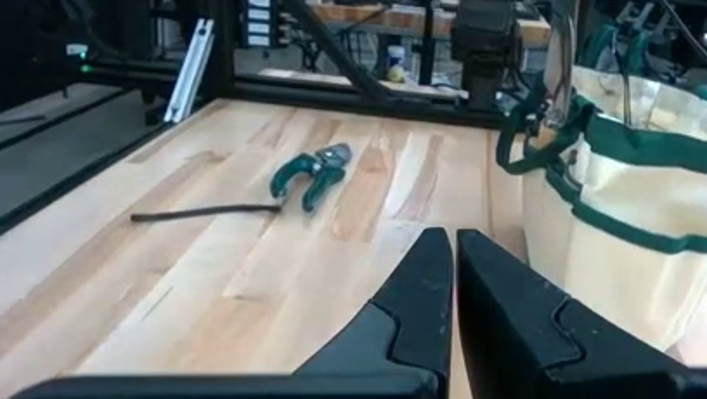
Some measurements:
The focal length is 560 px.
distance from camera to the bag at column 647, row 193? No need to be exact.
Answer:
Approximately 27 cm.
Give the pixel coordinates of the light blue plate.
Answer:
I don't see any light blue plate in this image.
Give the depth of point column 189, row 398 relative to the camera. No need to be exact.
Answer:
Approximately 4 cm.
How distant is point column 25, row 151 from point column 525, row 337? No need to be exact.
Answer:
Approximately 295 cm.
